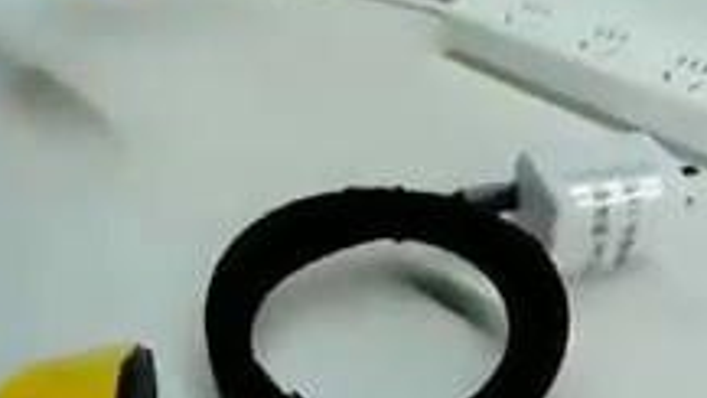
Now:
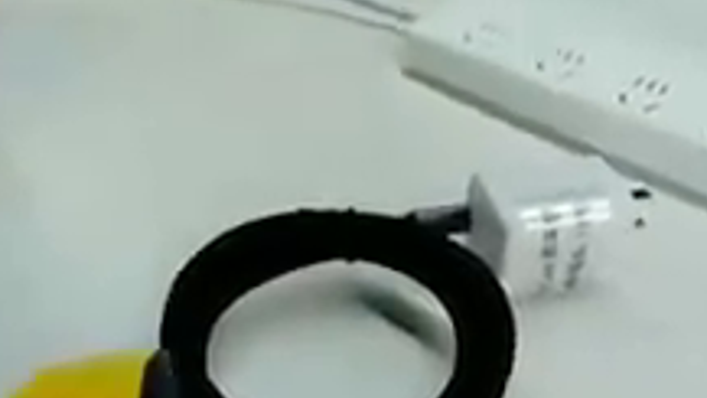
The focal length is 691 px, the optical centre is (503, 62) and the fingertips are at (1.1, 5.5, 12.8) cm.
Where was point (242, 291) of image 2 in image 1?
[288, 272]
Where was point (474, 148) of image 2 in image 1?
[519, 127]
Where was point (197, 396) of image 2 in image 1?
[242, 379]
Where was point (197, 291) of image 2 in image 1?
[241, 272]
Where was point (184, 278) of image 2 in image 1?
[228, 259]
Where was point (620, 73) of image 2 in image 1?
[663, 52]
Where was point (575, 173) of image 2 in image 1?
[623, 151]
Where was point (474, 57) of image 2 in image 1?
[515, 37]
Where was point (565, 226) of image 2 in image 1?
[615, 203]
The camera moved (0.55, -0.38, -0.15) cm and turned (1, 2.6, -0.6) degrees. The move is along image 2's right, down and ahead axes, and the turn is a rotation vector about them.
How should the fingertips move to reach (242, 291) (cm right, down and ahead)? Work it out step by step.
In image 1: (288, 272)
Lens distortion: too large to triangulate
Depth ~ 19.1 cm
Right of the camera ~ -7.9 cm
Down from the camera ~ 7.0 cm
Offset = (right, down, depth) - fingertips = (-7.9, 7.0, 19.1) - (1.1, 5.5, 12.8) = (-9.0, 1.5, 6.3) cm
Between the fingers? no
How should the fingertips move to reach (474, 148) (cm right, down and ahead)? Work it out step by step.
In image 1: (519, 127)
Lens distortion: too large to triangulate
Depth ~ 31.3 cm
Right of the camera = (x - centre x) * depth / focal length = (474 - 503) * 31.3 / 691 = -1.3 cm
Down from the camera = (y - centre y) * depth / focal length = (148 - 62) * 31.3 / 691 = 3.9 cm
Offset = (right, down, depth) - fingertips = (-1.3, 3.9, 31.3) - (1.1, 5.5, 12.8) = (-2.4, -1.6, 18.5) cm
Between the fingers? no
